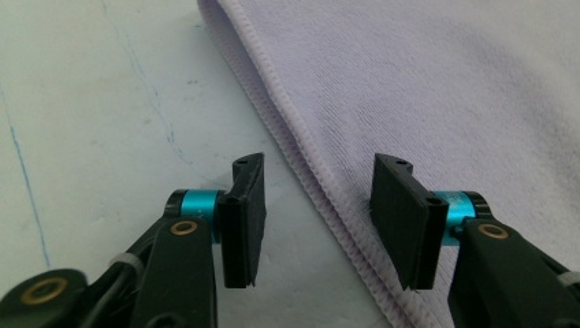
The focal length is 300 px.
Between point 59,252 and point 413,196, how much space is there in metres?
0.12

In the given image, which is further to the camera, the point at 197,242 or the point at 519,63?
the point at 519,63

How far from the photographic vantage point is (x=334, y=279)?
10.0 centimetres

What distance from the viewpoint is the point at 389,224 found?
83 mm

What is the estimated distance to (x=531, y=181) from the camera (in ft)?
0.35

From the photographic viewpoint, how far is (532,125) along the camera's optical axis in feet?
0.39

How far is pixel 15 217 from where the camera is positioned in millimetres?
105

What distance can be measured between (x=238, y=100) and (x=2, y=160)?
0.09 m

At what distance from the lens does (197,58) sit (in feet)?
0.46

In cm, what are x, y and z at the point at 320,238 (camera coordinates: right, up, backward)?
(1.1, -2.6, -10.5)

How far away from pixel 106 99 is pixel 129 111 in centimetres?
1.3

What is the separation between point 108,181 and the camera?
0.11 meters

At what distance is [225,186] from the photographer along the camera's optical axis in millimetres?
112

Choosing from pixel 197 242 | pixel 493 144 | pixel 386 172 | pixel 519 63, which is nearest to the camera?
pixel 197 242

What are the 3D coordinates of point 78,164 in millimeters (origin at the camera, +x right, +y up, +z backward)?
(-82, 0, -114)

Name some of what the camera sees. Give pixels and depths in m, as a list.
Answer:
- stitched hem (322,198): 0.107 m

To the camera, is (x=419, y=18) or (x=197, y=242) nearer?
(x=197, y=242)

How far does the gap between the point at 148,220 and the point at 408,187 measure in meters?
0.09
